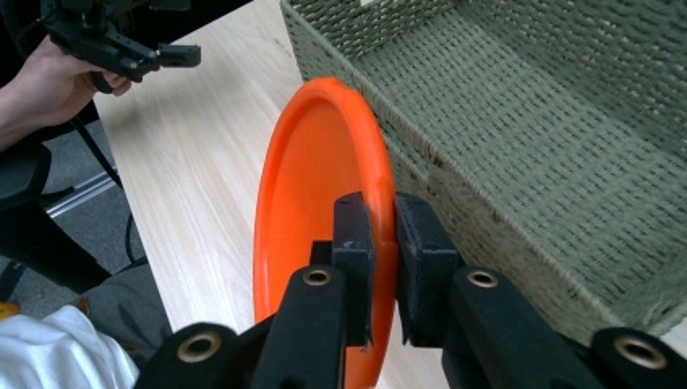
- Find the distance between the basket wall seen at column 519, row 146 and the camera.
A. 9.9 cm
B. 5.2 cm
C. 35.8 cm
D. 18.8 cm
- C
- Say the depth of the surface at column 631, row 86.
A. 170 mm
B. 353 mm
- B
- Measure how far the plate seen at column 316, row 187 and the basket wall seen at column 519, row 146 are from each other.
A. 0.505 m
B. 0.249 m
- B
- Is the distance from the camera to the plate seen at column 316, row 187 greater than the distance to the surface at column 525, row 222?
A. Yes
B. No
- B
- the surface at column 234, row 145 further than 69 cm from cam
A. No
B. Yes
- A
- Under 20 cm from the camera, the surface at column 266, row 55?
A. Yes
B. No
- B
